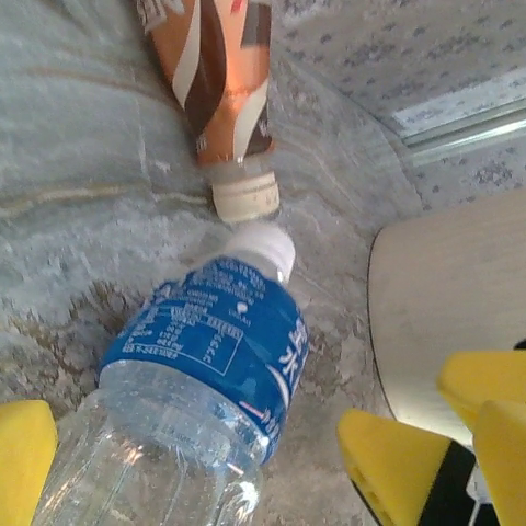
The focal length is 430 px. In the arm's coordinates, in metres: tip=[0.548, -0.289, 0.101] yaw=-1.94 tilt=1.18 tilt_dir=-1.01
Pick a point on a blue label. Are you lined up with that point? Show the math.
Blue label: pixel (226, 326)
Spot straight below the gripper: (188, 426)
Error right in the image ≈ 0.010 m
Error up in the image ≈ 0.026 m
Image right, in the arm's axes = (cos(yaw), sin(yaw)) = (cos(-1.94), sin(-1.94)) = (-0.361, -0.933)
Image up, in the arm's axes = (-sin(yaw), cos(yaw)) = (0.933, -0.361)
Move = error right × image right + error up × image up = 0.010 × (-0.361, -0.933) + 0.026 × (0.933, -0.361) = (0.021, -0.019) m
Goal = tip + move = (0.548, -0.289) + (0.021, -0.019) = (0.569, -0.308) m
Length of the move = √(0.021² + (-0.019)²) = 0.028 m
Lined up (within 0.02 m)? 0.028 ≥ 0.02, so no
